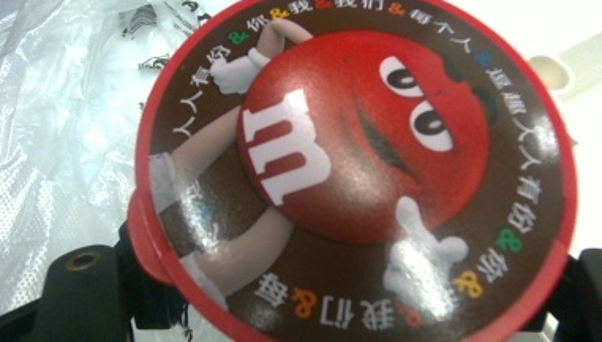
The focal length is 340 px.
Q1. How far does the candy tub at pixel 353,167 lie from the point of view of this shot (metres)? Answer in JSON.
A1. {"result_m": 0.067}

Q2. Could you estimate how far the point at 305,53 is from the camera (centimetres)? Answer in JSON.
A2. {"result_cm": 7.8}

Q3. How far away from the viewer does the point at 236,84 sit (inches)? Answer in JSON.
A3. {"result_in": 2.9}

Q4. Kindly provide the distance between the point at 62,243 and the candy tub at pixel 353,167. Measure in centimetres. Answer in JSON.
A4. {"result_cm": 12.4}

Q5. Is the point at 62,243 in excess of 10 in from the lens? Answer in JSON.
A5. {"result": false}

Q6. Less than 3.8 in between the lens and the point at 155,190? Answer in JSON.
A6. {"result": true}

